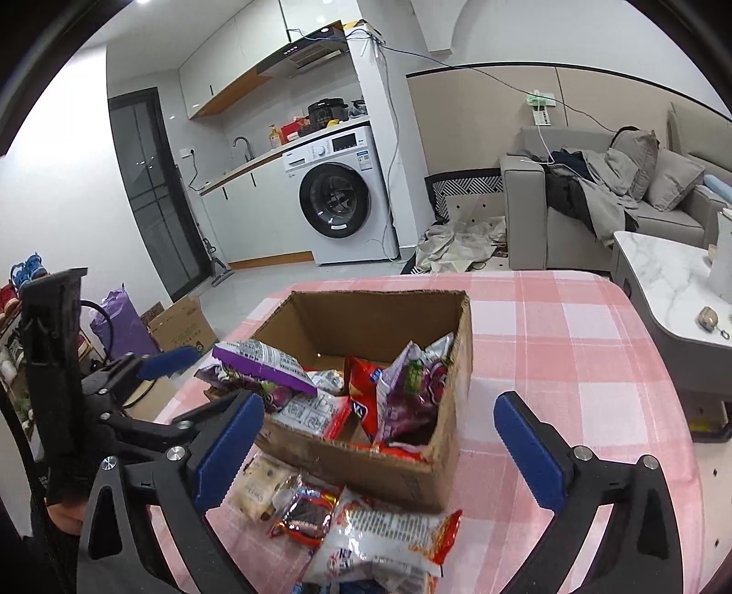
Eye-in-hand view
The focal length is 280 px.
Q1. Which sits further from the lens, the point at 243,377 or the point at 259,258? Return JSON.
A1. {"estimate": "point at 259,258"}

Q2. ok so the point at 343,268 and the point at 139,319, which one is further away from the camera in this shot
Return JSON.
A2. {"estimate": "point at 343,268"}

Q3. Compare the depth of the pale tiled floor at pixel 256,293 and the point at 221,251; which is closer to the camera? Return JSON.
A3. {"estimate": "pale tiled floor at pixel 256,293"}

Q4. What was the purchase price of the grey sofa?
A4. The photo cannot show what the sofa cost.

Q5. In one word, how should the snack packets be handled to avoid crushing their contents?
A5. Gently

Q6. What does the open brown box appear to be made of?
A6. Corrugated cardboard

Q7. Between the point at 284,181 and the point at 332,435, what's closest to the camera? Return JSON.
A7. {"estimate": "point at 332,435"}

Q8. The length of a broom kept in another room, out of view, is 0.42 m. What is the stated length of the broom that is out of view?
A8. 0.42 m

